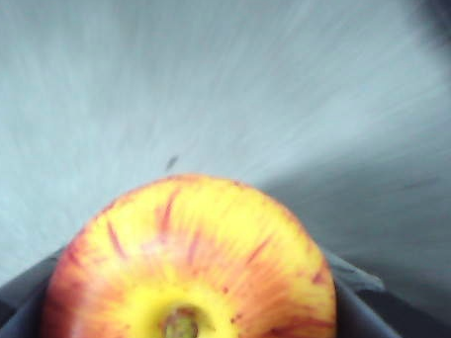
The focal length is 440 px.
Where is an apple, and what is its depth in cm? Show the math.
Position in the image: (187, 294)
Opposite edges: (48, 291), (334, 291)
Size in the image = 334 − 48 = 286 px
Real size ≈ 5.8 cm
Distance = focal length × real size ÷ size in the image = 440 × 5.8 ÷ 286 = 8.9 cm
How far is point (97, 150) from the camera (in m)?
0.219
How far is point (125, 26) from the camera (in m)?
0.224
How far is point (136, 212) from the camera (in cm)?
9.2
